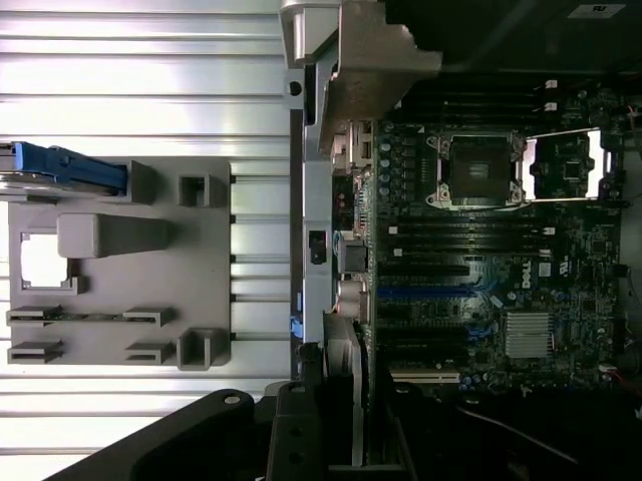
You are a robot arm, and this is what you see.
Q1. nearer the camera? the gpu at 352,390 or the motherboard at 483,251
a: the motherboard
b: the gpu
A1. b

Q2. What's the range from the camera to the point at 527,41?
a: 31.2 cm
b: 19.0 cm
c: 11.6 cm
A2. a

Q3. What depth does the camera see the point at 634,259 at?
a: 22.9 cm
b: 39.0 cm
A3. b

